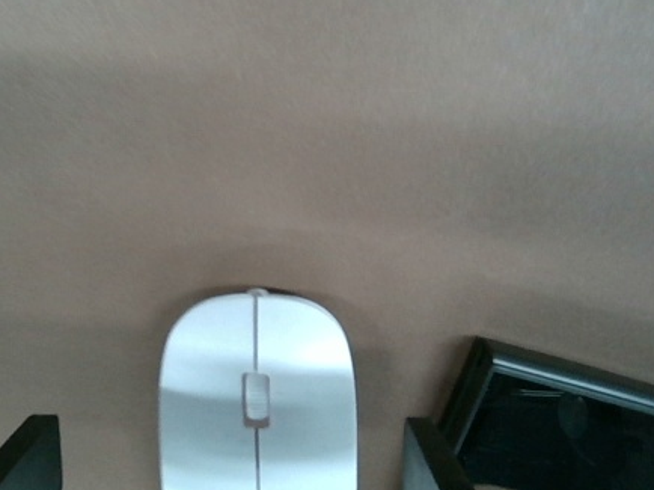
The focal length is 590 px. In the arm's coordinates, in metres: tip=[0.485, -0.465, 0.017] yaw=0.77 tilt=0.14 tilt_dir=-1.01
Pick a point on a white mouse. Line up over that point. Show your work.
White mouse: at (258, 403)
Where the gripper would land: (231, 450)
Offset right in the image ≈ 0.008 m
Offset up in the image ≈ 0.014 m
Image right, in the arm's axes = (cos(yaw), sin(yaw)) = (cos(0.77), sin(0.77)) = (0.718, 0.696)
Image up, in the arm's axes = (-sin(yaw), cos(yaw)) = (-0.696, 0.718)
Move = offset right × image right + offset up × image up = 0.008 × (0.718, 0.696) + 0.014 × (-0.696, 0.718) = (-0.004, 0.016) m
Target = tip + move = (0.485, -0.465) + (-0.004, 0.016) = (0.481, -0.449) m
Length of the move = √((-0.004)² + 0.016²) = 0.016 m
Lined up before moving (within 0.02 m)? 0.016 < 0.02, so yes
